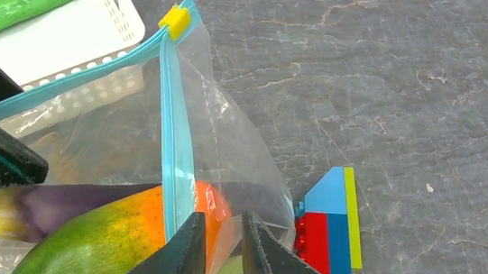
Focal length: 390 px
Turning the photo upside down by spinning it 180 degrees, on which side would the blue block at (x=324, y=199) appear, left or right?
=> left
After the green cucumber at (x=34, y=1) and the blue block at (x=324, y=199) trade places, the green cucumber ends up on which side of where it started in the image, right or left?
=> right
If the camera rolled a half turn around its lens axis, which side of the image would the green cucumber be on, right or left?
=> right
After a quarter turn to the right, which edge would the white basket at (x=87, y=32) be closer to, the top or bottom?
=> top
